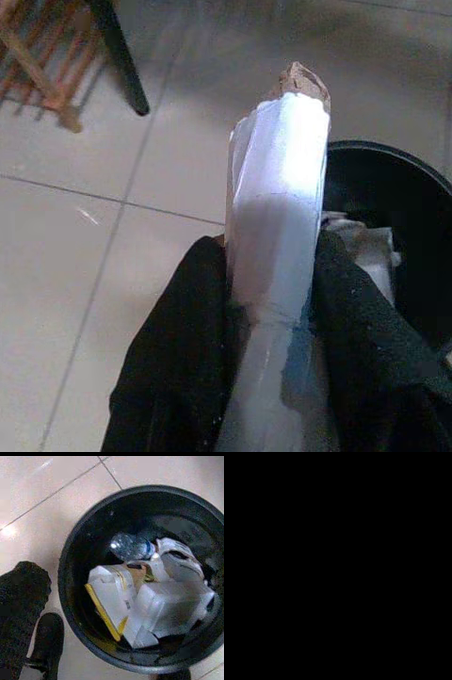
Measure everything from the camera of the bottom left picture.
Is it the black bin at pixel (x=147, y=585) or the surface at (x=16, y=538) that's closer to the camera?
The black bin at pixel (x=147, y=585)
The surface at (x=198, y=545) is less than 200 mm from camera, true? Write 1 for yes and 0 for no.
0
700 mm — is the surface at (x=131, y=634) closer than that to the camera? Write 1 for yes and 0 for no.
1
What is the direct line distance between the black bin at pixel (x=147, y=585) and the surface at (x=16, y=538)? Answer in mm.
Around 428 mm
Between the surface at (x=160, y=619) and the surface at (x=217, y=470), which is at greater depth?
The surface at (x=217, y=470)
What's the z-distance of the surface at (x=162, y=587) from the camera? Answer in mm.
Around 393 mm
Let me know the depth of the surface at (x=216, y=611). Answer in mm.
Around 412 mm
